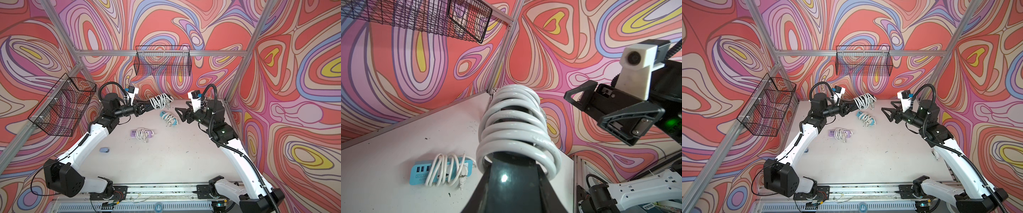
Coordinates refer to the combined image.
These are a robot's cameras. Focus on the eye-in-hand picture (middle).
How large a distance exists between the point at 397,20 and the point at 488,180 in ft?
1.48

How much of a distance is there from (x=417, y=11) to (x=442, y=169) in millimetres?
425

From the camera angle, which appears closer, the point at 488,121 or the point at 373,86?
the point at 488,121

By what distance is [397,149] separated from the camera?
37.9 centimetres

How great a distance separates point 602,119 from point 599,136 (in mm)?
627

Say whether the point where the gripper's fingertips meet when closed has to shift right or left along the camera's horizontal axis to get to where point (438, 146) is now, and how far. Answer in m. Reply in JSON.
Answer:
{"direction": "left", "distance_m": 0.274}

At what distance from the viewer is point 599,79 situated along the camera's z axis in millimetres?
591

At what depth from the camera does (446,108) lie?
59.7cm

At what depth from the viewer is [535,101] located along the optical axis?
0.424ft

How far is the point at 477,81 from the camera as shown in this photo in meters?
0.77

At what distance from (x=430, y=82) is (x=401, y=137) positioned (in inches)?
8.49

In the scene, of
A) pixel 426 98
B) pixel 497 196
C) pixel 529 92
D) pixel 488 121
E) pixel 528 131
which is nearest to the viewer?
pixel 497 196

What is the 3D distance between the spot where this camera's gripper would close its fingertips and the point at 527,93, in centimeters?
7.7

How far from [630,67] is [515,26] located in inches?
25.61

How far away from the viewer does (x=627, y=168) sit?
2.149 ft

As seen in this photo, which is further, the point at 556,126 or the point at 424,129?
the point at 556,126

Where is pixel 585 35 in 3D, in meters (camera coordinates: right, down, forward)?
(0.350, -0.309, 0.569)

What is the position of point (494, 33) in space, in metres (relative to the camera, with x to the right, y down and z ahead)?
(-0.099, -0.361, 0.642)

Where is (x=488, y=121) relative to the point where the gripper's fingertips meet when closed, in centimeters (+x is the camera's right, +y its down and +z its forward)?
(-2.3, -3.6, 1.8)

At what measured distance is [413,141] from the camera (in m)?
0.42

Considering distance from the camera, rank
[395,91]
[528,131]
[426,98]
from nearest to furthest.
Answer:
[528,131] < [395,91] < [426,98]

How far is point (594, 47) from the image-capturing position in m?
0.57

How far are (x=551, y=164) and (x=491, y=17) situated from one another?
667 mm

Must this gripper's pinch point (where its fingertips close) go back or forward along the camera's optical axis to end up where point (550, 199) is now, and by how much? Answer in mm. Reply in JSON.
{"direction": "back", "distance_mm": 35}

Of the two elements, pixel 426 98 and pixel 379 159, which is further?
pixel 426 98

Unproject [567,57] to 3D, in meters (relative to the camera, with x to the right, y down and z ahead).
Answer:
(0.289, -0.233, 0.626)

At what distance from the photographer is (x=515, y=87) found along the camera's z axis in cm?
14.2
